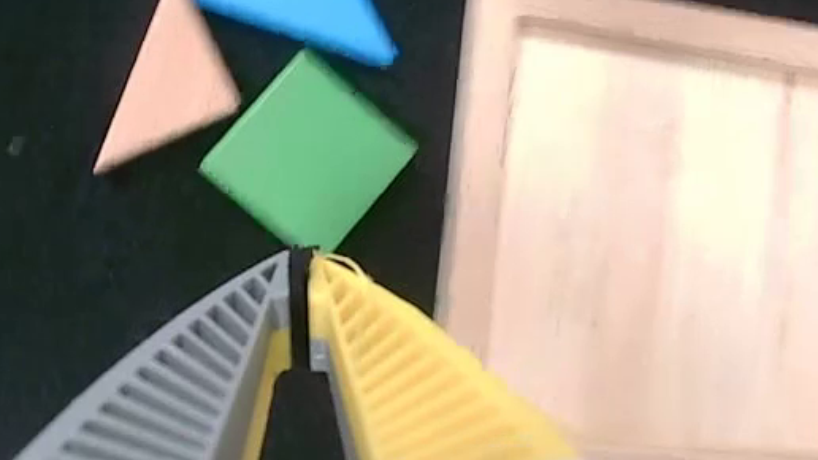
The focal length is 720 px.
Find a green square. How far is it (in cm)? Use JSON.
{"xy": [311, 156], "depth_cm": 16.0}
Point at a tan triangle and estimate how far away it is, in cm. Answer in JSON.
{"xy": [181, 88], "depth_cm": 15.8}
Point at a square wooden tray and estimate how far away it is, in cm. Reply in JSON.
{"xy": [649, 267], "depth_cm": 17.6}
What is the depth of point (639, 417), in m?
0.175
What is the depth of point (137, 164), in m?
0.163
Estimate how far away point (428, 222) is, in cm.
17.3
